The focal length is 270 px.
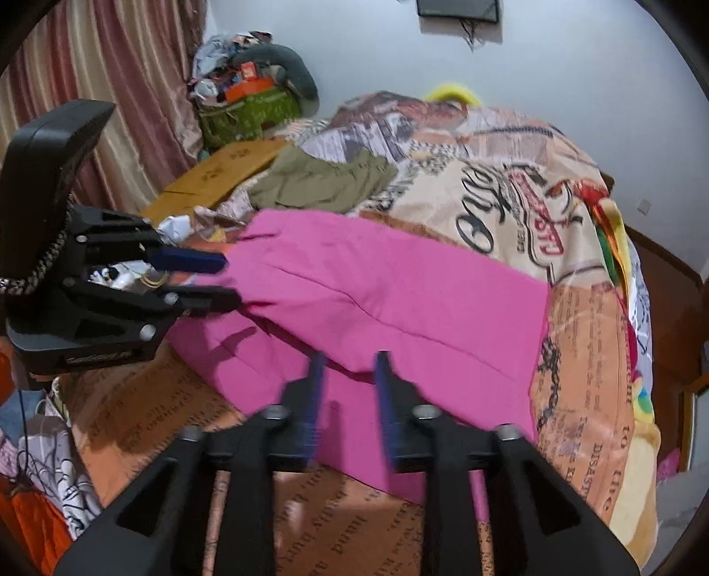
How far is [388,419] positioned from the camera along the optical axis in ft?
0.261

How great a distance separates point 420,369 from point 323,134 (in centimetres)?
69.8

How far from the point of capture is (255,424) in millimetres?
72

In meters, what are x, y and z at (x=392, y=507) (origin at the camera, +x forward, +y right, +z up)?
(0.118, 0.026, -0.119)

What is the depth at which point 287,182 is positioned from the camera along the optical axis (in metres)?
0.507

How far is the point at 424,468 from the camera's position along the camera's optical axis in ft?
0.217

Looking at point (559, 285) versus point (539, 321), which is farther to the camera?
point (559, 285)

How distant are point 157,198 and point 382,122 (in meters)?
0.738

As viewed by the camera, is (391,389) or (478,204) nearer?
(391,389)

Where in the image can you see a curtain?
(89, 66)

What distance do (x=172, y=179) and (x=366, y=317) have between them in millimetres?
1774

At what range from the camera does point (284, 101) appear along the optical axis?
53.54 inches

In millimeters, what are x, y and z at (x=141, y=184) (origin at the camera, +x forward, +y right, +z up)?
(1192, -1231, 661)

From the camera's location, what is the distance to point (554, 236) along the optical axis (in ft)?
0.993

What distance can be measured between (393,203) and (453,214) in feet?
0.267

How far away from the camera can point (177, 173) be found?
1369 millimetres

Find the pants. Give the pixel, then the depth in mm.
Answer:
[399,301], 207 mm

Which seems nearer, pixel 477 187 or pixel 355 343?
pixel 355 343

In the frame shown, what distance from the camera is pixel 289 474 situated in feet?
0.407
